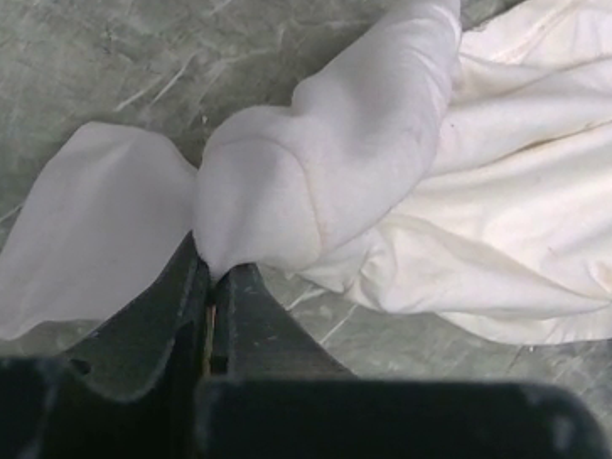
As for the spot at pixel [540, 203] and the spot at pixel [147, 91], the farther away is the spot at pixel [540, 203].
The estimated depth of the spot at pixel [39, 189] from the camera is 10 in.
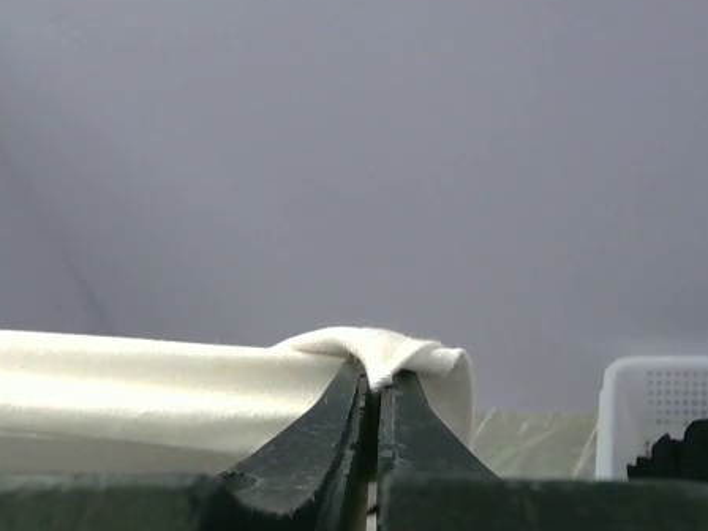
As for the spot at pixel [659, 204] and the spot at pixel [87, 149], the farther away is the spot at pixel [87, 149].
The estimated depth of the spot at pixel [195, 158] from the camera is 32 in.
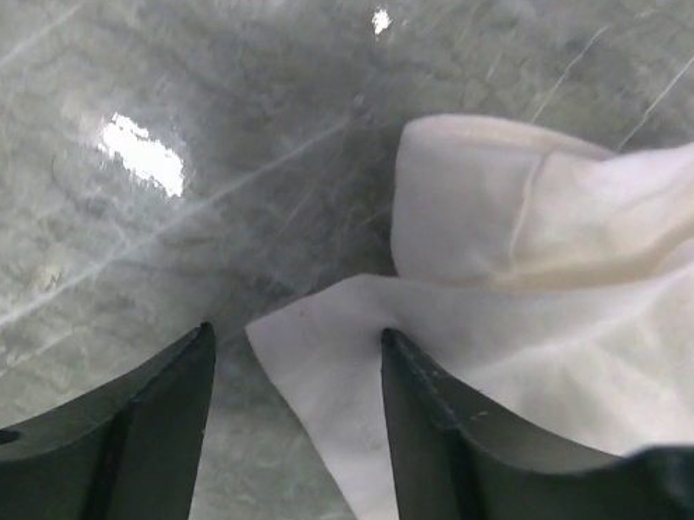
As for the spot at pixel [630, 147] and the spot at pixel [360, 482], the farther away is the spot at pixel [360, 482].
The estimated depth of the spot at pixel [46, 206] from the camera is 5 in.
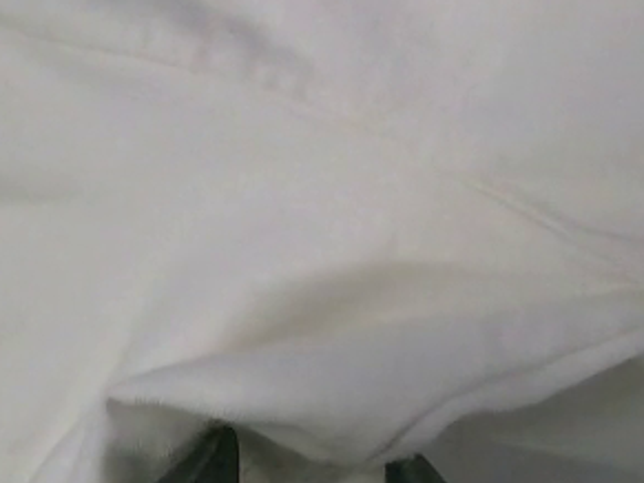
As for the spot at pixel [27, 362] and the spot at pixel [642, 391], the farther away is the spot at pixel [27, 362].
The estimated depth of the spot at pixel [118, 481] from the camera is 7 in.
